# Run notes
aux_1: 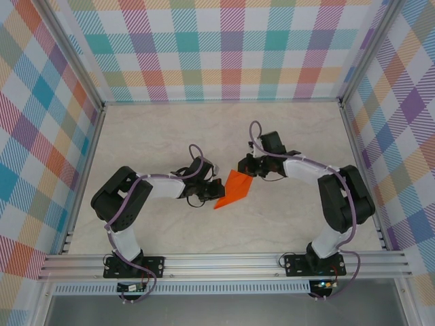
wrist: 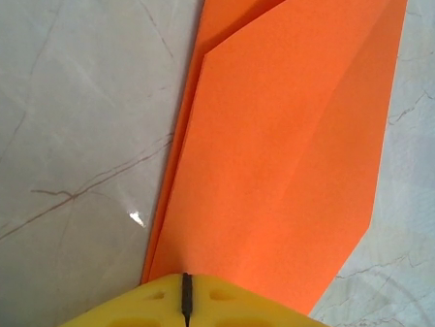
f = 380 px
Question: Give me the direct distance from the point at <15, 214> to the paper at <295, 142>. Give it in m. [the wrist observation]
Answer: 0.078 m

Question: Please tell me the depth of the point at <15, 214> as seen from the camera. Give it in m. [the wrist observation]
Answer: 0.063 m

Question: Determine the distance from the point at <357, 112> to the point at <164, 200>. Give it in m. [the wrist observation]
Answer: 0.085 m

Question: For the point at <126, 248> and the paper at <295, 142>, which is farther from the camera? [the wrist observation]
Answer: the paper at <295, 142>

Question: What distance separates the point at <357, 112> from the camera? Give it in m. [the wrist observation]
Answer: 0.138 m

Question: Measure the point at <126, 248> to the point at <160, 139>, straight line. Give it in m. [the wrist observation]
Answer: 0.024 m

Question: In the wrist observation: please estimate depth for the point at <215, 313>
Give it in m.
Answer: 0.072 m

